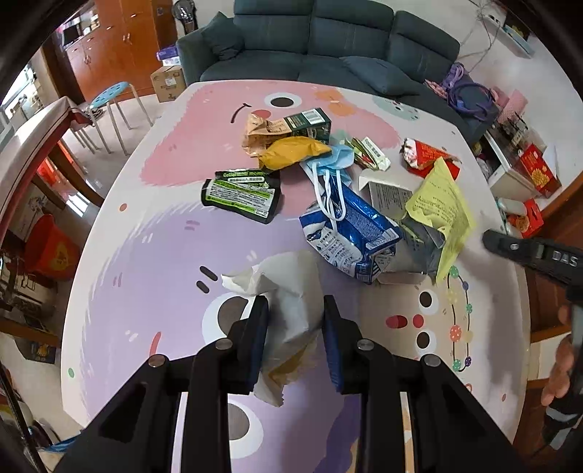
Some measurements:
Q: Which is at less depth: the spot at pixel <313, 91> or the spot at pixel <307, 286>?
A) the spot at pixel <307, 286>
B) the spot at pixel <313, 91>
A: A) the spot at pixel <307, 286>
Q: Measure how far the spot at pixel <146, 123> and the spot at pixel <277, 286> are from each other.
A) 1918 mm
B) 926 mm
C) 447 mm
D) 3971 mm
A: A) 1918 mm
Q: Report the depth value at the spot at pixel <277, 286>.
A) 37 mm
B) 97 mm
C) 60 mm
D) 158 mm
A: B) 97 mm
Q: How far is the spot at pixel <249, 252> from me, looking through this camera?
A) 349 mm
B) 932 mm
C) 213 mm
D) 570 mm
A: C) 213 mm
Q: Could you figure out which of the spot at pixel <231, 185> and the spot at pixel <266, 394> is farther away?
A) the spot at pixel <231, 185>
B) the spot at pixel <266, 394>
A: A) the spot at pixel <231, 185>
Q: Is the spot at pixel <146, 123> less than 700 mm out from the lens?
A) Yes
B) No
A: B) No
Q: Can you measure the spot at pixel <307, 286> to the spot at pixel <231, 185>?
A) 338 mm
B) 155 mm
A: B) 155 mm
